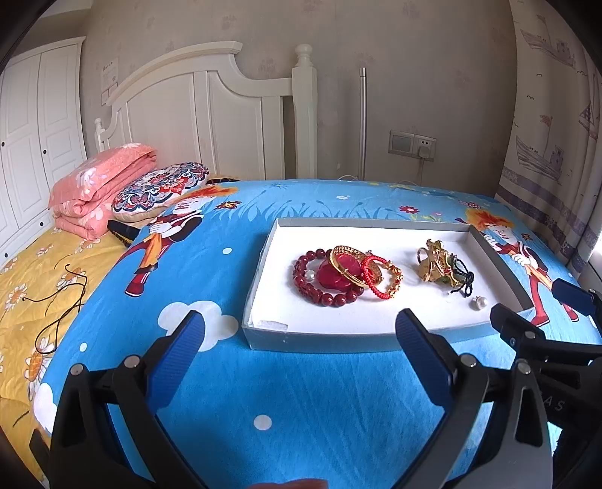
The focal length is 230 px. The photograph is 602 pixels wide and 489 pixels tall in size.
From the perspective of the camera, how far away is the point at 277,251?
270 mm

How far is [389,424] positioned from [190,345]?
0.141m

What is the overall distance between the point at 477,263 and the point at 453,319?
120 mm

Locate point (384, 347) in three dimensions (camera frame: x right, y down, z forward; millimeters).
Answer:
(68, 80, 165)

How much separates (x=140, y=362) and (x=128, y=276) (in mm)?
261

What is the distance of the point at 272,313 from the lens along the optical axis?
8.16 inches

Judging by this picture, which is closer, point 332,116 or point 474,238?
point 474,238

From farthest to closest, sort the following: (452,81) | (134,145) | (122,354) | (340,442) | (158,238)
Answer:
(134,145)
(452,81)
(158,238)
(122,354)
(340,442)

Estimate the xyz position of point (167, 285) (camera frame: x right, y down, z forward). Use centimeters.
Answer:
(-15.8, 4.5, 24.2)

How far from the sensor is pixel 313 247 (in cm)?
28.3

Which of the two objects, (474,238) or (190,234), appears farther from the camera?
(190,234)

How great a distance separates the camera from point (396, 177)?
0.787m

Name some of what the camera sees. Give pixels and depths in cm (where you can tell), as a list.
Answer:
- dark red bead bracelet (312, 280)
- blue cartoon bedspread (301, 395): 14.5 cm

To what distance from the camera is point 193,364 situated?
0.162 metres

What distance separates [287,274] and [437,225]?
217mm

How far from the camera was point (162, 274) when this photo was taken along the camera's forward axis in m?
0.259

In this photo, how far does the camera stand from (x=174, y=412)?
12.4cm

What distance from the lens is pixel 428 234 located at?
0.292 meters
